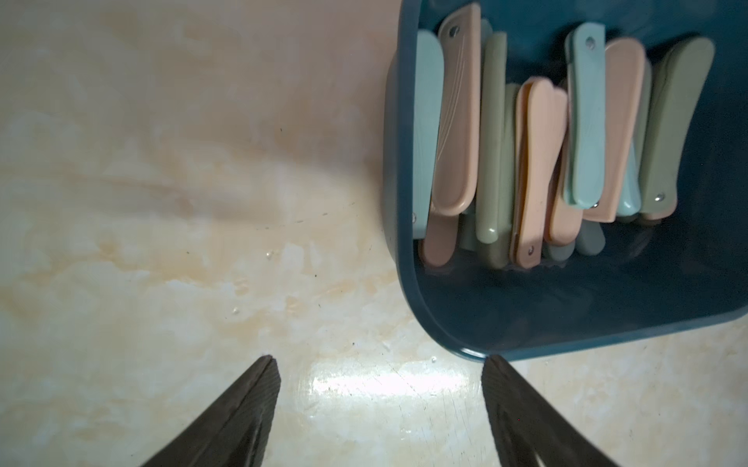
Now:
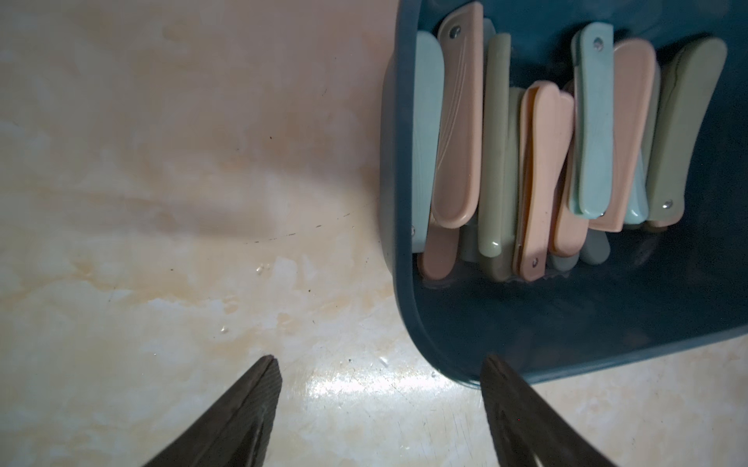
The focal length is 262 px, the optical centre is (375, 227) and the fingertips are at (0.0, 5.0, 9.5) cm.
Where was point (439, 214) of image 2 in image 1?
[439, 203]
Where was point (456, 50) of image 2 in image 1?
[455, 48]
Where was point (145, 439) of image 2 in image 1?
[160, 412]
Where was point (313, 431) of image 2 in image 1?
[317, 411]
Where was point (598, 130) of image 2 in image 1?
[591, 124]
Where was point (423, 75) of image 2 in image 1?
[424, 71]
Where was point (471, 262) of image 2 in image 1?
[469, 251]
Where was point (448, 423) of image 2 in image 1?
[448, 409]
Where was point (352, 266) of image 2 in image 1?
[356, 253]
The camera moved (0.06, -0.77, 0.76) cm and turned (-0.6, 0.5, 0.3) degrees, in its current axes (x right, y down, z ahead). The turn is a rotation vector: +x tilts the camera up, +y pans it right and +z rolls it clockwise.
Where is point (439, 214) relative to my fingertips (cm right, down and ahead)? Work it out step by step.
In image 1: (439, 203)
Lens distortion: small
With the camera's turn undone = (439, 203) rotated by (0.6, -0.5, -0.3) degrees = (437, 200)
Parallax in y = 200 - 214 = -14 px
Pixels from centre = 200 - 227 = -27 px
Depth = (focal length × move down - pixels from centre × move ahead) / parallax = (262 × (-0.77) - (-27) × 0.76) / (-14) = (-201.74 - (-20.52)) / (-14) = -181.22 / (-14) = 12.9 cm
Right of the camera = (x - centre x) × depth / focal length = (439 - 375) × 12.9 / 262 = 3.2 cm
Down from the camera = (y - centre y) × depth / focal length = (214 - 227) × 12.9 / 262 = -0.6 cm
Offset = (right, down, depth) - fingertips = (3.2, -0.6, 12.9) - (0.0, 5.0, 9.5) = (3.2, -5.6, 3.4) cm
If I closed now, would that point be between the fingertips? no
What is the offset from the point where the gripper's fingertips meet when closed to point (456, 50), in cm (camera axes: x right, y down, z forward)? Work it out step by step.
In image 1: (455, 48)
Lens distortion: small
With the camera's turn undone = (455, 48) rotated by (0.6, -0.5, -0.3) degrees = (452, 44)
Parallax in y = 44 - 50 = -6 px, too small to triangulate
Depth by eye ≈ 11.9 cm
Right of the camera ≈ 3.7 cm
Down from the camera ≈ -7.5 cm
Offset = (right, down, depth) - fingertips = (3.7, -7.5, 11.9) - (0.0, 5.0, 9.5) = (3.7, -12.5, 2.4) cm
If I closed now, would that point be between the fingertips? no
